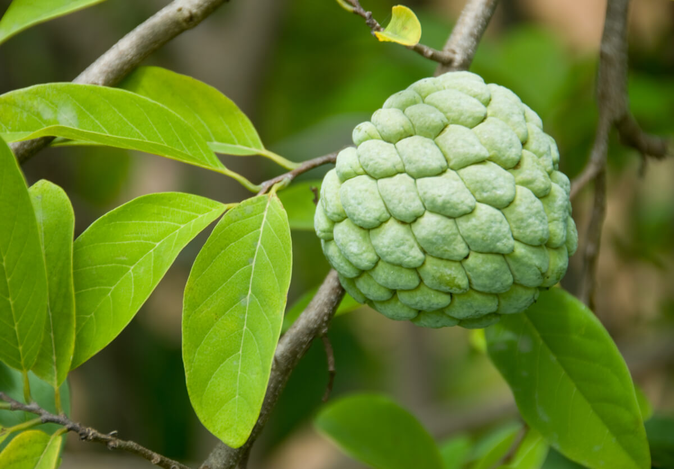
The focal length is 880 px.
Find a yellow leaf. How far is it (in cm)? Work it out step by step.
Location: (401, 27)
Edge pixels: (379, 40), (417, 18)
Apparent span = √((417 - 379)² + (40 - 18)²) = 44 px
Physical span ≈ 1.4 cm
Depth = focal length × physical span / apparent span = 880 × 1.4 / 44 = 28.0 cm
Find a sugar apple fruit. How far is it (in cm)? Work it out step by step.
Location: (447, 205)
Edge pixels: (342, 282), (546, 134)
Apparent span = √((546 - 342)² + (282 - 134)²) = 252 px
Physical span ≈ 8.1 cm
Depth = focal length × physical span / apparent span = 880 × 8.1 / 252 = 28.3 cm
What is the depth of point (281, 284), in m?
0.288
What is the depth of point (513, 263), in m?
0.284
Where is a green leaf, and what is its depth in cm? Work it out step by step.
Location: (235, 316)
Edge pixels: (217, 436), (255, 197)
Apparent span = √((255 - 217)² + (436 - 197)²) = 242 px
Physical span ≈ 7.8 cm
Depth = focal length × physical span / apparent span = 880 × 7.8 / 242 = 28.4 cm
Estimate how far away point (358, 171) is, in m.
0.287
